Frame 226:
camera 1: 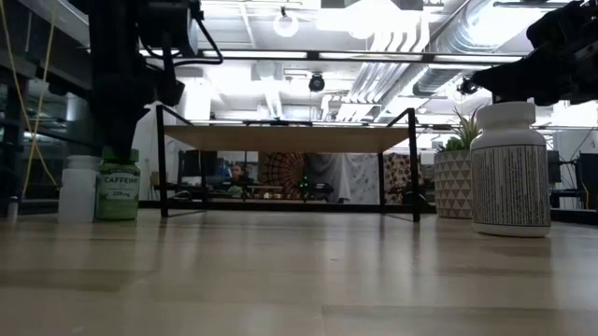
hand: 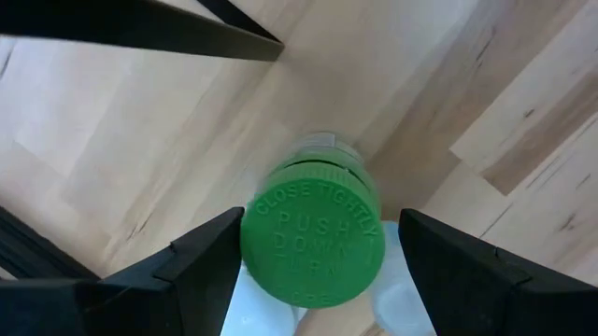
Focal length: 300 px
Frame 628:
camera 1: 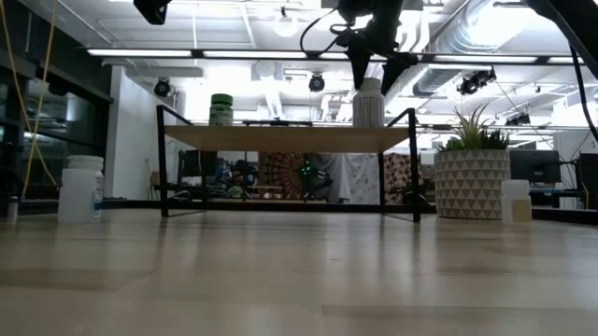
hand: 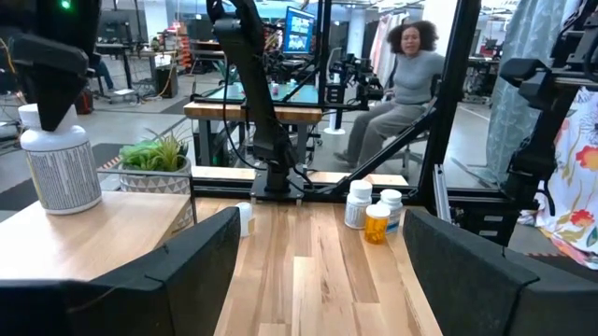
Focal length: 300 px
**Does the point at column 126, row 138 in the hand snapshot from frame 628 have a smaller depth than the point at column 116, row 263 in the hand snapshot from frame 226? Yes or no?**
no

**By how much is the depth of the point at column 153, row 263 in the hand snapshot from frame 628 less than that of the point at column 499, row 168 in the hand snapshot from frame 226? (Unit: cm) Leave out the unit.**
11.2

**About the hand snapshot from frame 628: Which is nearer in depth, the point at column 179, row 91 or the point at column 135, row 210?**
point at column 135, row 210

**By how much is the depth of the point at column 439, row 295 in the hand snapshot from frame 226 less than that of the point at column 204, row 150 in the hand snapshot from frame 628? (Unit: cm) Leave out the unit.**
181.7

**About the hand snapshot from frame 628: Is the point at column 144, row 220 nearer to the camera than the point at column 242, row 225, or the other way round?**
point at column 144, row 220

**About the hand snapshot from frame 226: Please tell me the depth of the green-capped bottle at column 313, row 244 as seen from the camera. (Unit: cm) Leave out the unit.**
9.1

